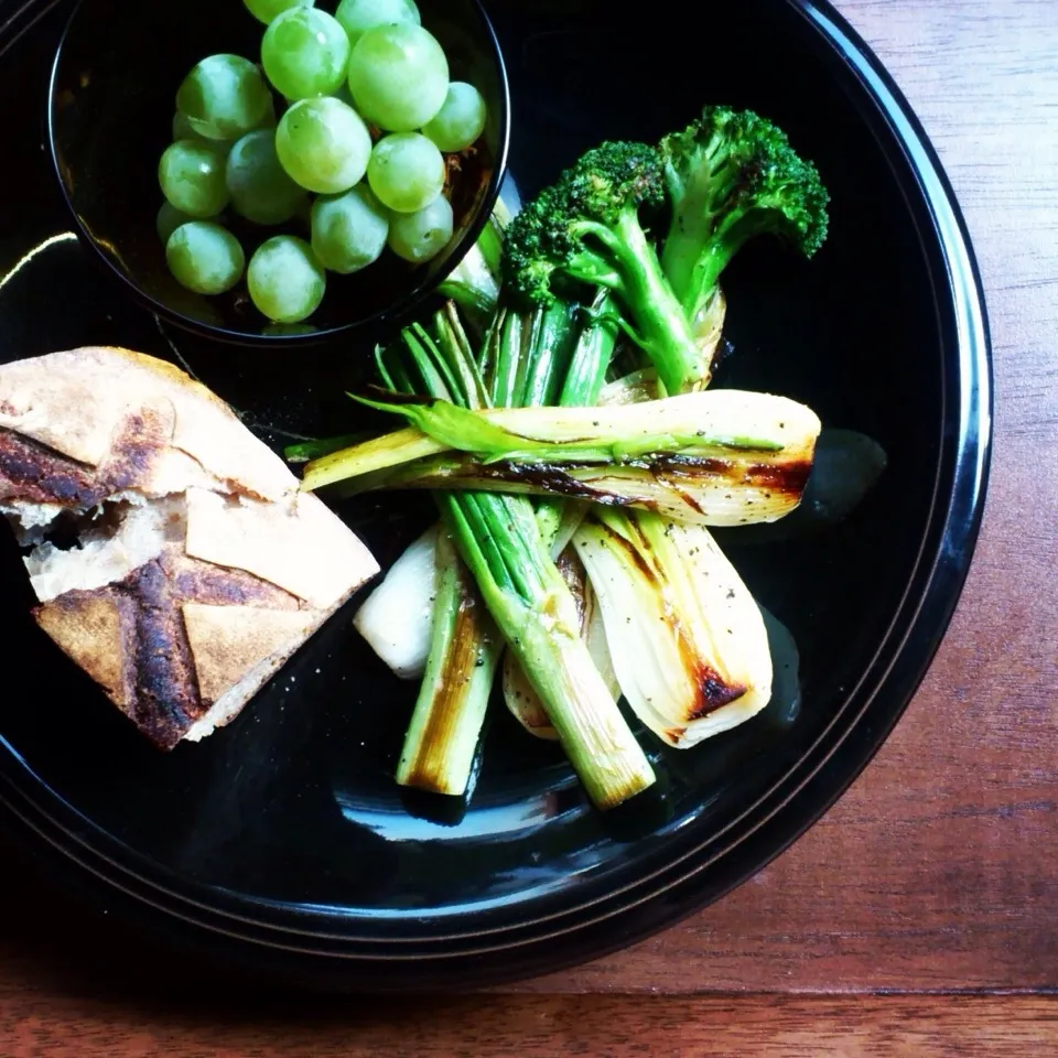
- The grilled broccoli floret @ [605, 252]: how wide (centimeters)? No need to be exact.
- 4cm
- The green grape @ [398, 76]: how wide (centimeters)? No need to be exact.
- 2cm
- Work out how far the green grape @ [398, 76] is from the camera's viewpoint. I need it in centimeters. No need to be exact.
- 34cm
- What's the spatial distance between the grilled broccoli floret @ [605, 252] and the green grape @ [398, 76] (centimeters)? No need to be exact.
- 7cm
